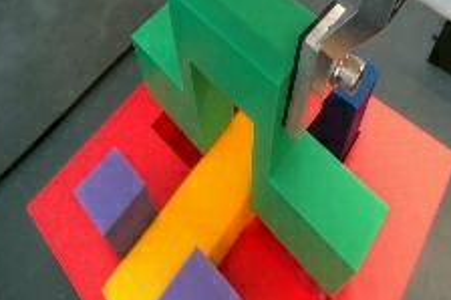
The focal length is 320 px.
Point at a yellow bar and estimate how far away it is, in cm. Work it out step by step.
Location: (194, 238)
Edges: (160, 212), (225, 255)
Span in pixels = √((225 − 160)² + (255 − 212)²) = 78 px
True span ≈ 4.7 cm
Distance from the camera = focal length × true span / span in pixels = 320 × 4.7 / 78 = 19.3 cm
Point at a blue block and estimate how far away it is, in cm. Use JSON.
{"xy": [343, 113], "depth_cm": 19.8}
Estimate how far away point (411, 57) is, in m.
0.34
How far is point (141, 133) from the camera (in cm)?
25.8
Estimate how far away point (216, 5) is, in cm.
13.4
